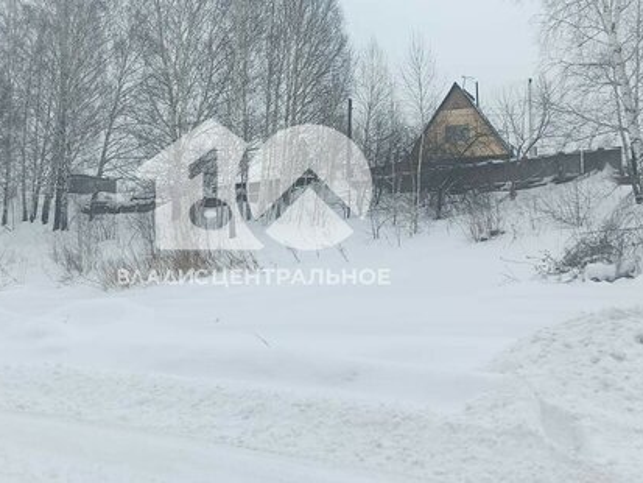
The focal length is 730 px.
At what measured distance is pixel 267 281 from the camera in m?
10.3

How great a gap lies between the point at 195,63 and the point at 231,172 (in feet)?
11.8

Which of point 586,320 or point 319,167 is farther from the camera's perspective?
point 319,167

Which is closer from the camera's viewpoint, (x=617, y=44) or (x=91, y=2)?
(x=617, y=44)

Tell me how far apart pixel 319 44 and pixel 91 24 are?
27.2 feet

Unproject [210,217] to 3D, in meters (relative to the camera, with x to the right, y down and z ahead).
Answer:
(-2.89, -0.63, 18.97)

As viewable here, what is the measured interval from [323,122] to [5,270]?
1332cm

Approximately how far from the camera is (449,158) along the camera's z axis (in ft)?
78.3

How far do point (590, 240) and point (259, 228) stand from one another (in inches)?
507

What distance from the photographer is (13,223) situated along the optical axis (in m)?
30.2

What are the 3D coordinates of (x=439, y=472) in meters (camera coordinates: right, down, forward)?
(0.56, 1.10, 3.56)

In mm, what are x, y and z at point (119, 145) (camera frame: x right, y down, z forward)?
(-7588, -3598, 26976)

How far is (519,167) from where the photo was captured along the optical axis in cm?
2485

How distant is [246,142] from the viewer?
2271 centimetres

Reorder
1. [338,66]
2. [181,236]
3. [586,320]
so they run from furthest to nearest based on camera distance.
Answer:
[338,66] > [181,236] > [586,320]

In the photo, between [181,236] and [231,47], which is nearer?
[181,236]

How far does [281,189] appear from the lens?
77.7 feet

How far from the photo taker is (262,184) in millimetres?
23861

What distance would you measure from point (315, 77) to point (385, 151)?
4.21 metres

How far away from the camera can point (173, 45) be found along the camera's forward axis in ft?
73.7

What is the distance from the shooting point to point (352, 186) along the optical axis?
81.6 feet

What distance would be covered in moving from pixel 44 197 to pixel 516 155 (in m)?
20.5

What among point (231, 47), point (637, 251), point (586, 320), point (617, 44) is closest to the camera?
point (586, 320)
